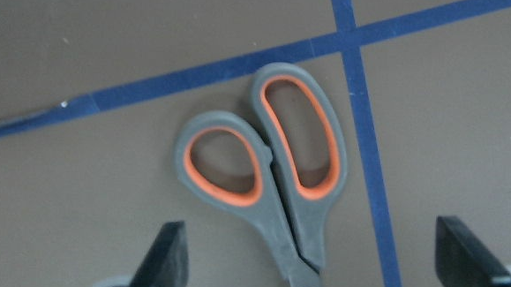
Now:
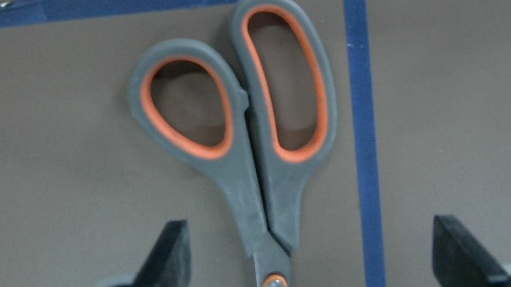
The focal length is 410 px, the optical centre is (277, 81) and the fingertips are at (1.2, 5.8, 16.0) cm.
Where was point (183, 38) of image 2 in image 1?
[212, 110]
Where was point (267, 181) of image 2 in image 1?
[294, 217]
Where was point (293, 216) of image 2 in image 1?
[318, 243]
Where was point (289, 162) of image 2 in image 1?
[310, 200]
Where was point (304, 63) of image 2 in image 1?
[315, 116]
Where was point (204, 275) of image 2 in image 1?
out of view
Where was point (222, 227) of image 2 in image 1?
[261, 258]
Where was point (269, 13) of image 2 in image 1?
[282, 80]
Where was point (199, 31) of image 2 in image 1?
[224, 102]
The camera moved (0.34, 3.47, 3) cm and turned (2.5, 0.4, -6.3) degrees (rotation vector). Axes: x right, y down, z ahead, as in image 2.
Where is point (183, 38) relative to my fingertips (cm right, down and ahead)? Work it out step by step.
Match in image 1: (212, 110)
Lens distortion: small
Corrected for the turn = (212, 110) rotated by (-2.5, -0.4, 6.3) degrees = (205, 121)
Shift in y = 121 - 38 = 83 px
Pixels from centre = 121 - 81 = 40 px
Depth = (focal length * move down - pixels from centre * move ahead) / shift = (410 * 3.47 - 40 * 3) / 83 = (1422.7 - 120) / 83 = 1302.7 / 83 = 15.7 cm
Right of the camera = (x - centre x) * depth / focal length = (183 - 277) * 15.7 / 410 = -3.6 cm
Down from the camera = (y - centre y) * depth / focal length = (38 - 81) * 15.7 / 410 = -1.6 cm
Offset = (right, down, depth) - fingertips = (-3.6, -1.6, 15.7) - (1.2, 5.8, 16.0) = (-4.8, -7.4, -0.3) cm
Is that point where the fingertips would close? no
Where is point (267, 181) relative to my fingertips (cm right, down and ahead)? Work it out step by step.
Match in image 1: (294, 217)
Lens distortion: small
Corrected for the turn = (294, 217) rotated by (-2.5, -0.4, 6.3) degrees = (275, 238)
Shift in y = 238 - 181 = 57 px
Pixels from centre = 238 - 81 = 157 px
Depth = (focal length * move down - pixels from centre * move ahead) / shift = (410 * 3.47 - 157 * 3) / 57 = (1422.7 - 471) / 57 = 951.7 / 57 = 16.7 cm
Right of the camera = (x - centre x) * depth / focal length = (267 - 277) * 16.7 / 410 = -0.4 cm
Down from the camera = (y - centre y) * depth / focal length = (181 - 81) * 16.7 / 410 = 4.1 cm
Offset = (right, down, depth) - fingertips = (-0.4, 4.1, 16.7) - (1.2, 5.8, 16.0) = (-1.6, -1.7, 0.7) cm
Is that point where the fingertips would close? maybe
